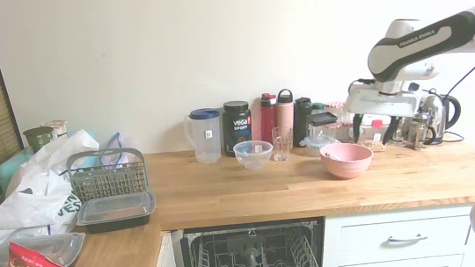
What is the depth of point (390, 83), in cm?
91.3
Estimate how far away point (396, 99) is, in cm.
96.4
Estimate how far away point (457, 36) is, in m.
0.637
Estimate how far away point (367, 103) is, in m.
0.968
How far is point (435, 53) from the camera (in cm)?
68.2
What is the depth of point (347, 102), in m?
0.976
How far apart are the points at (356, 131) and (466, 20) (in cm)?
43.3
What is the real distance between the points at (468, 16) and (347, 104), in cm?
38.3
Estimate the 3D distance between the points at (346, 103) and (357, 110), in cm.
3.7
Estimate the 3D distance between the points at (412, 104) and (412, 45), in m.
0.290
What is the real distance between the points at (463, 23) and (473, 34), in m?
0.028
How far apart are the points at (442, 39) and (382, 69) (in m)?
0.145
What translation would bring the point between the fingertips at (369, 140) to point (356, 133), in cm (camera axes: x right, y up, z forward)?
-4.9, 1.9, -2.5
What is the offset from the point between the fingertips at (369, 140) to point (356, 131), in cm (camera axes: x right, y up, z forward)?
-5.0, 2.6, -2.9
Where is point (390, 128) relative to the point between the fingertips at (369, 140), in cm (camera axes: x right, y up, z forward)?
4.8, 3.3, -3.5
